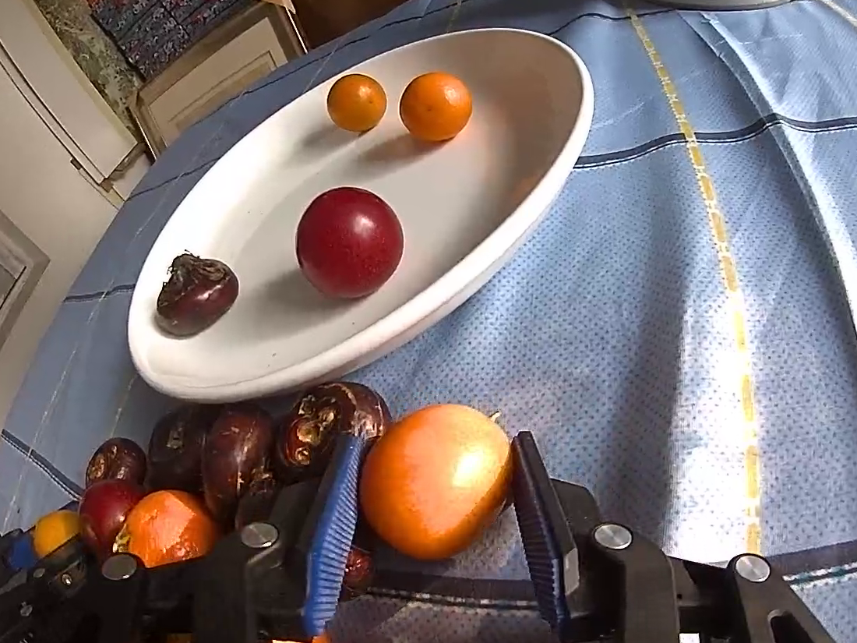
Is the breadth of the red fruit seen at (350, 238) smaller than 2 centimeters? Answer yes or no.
No

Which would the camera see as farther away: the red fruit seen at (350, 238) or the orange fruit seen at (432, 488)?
The red fruit

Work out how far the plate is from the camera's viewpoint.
19.9 centimeters

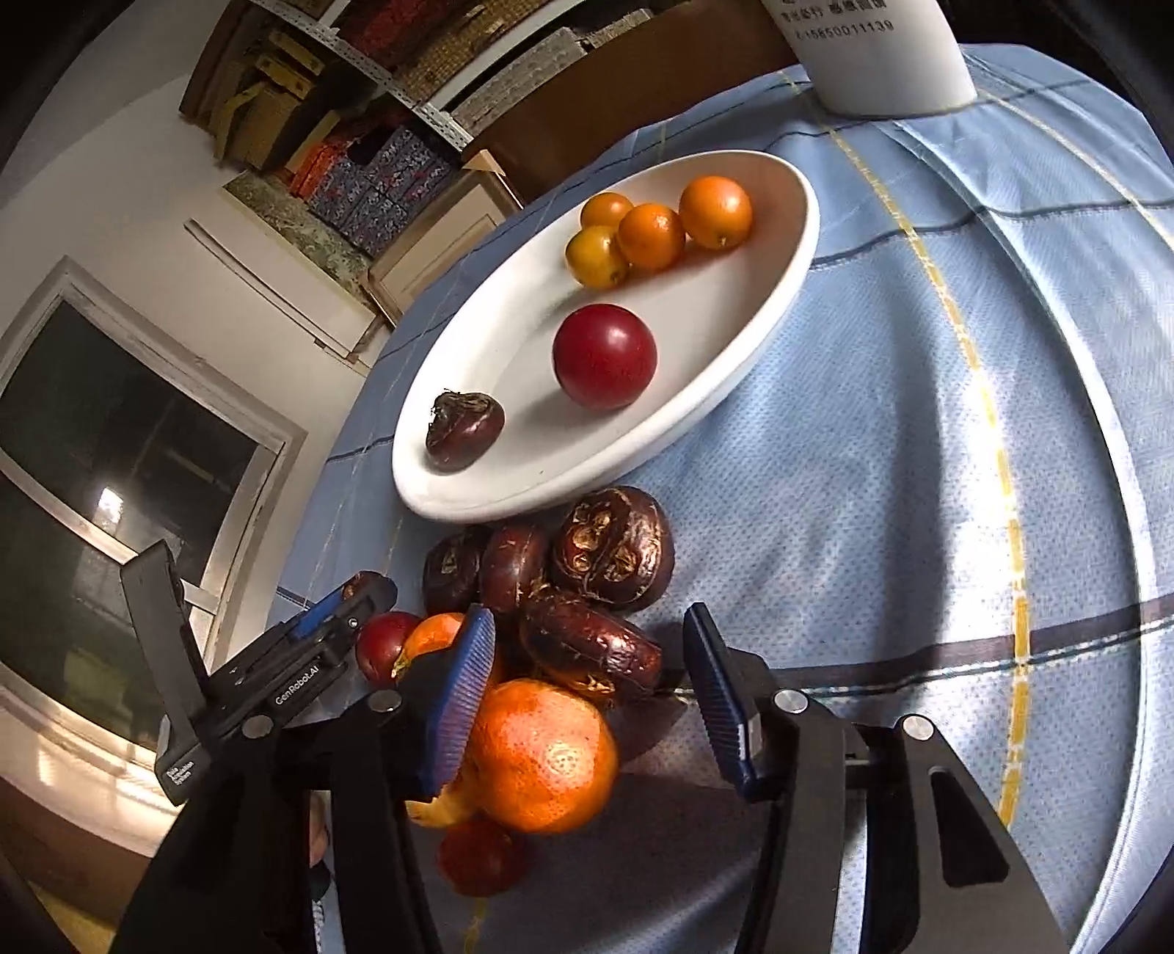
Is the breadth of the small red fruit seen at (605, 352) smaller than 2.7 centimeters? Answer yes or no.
No

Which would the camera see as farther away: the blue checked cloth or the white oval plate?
The white oval plate

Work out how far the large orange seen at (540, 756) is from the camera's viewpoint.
9.6 centimeters

